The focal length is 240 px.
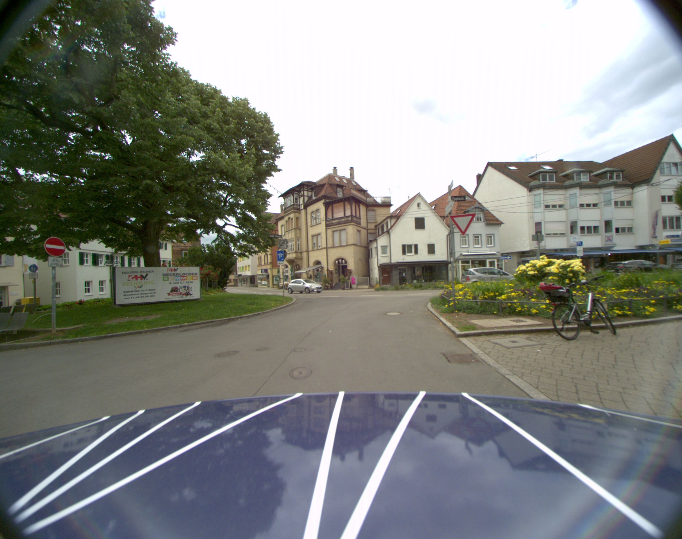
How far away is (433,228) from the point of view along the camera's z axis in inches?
1036

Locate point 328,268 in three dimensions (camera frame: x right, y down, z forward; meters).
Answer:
(-1.75, -0.52, 30.23)

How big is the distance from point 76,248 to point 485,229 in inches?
1254

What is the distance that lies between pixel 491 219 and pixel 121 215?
3116cm

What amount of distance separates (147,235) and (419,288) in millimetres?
19768

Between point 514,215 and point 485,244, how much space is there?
6.07 meters

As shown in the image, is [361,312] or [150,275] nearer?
[361,312]

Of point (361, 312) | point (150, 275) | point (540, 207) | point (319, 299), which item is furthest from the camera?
point (540, 207)

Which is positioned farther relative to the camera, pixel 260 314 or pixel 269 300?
pixel 269 300

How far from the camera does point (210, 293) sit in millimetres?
22025

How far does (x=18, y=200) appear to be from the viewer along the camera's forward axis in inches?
334

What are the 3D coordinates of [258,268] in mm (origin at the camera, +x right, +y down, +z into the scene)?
(-21766, -1013, 61945)

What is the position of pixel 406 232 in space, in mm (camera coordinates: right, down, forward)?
(6920, -4270, 26018)

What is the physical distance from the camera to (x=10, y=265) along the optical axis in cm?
1748

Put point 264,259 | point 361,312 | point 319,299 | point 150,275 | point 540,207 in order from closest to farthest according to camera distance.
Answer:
point 361,312 → point 150,275 → point 319,299 → point 540,207 → point 264,259

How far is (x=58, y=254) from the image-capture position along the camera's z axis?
7443 millimetres

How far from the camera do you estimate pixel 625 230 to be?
89.7 feet

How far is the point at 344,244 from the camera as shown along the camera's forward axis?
2905 cm

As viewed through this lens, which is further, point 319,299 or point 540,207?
point 540,207

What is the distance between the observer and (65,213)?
8592 mm

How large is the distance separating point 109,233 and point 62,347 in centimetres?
1099

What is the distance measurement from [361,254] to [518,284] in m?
20.1

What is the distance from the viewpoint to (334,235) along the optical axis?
2984 centimetres
